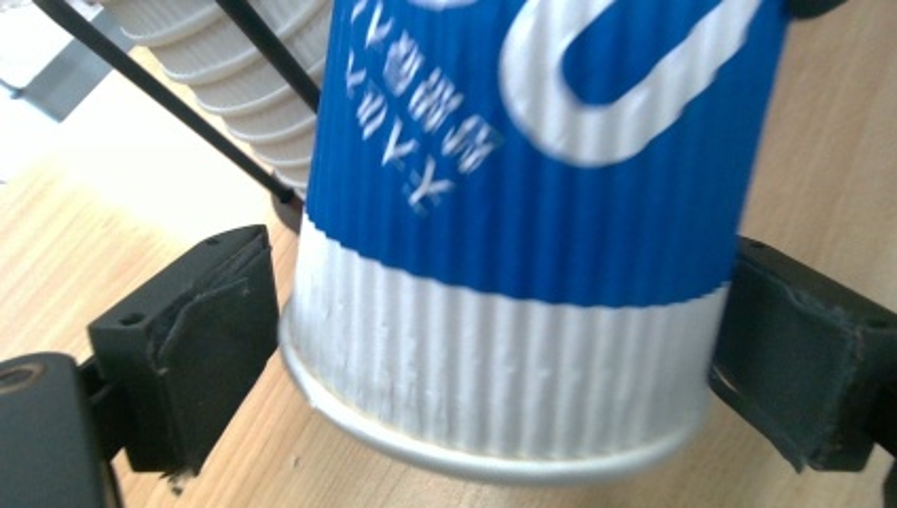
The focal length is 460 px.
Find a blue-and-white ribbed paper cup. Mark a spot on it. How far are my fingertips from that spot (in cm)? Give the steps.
Where the fingertips would meet: pixel (487, 284), depth: about 11.4 cm
Blue-and-white ribbed paper cup: pixel (540, 123), depth: about 5.2 cm
Ahead = object depth - fingertip depth = 5.2 - 11.4 = -6.2 cm
Right of the fingertips: about 0.1 cm
Down from the fingertips: about -2.2 cm
Total distance = sqrt(ahead^2 + right^2 + down^2) = sqrt((-6.2)^2 + 0.1^2 + (-2.2)^2) = 6.6 cm
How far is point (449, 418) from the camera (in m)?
0.063
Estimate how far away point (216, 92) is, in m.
0.150
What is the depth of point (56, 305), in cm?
27.9
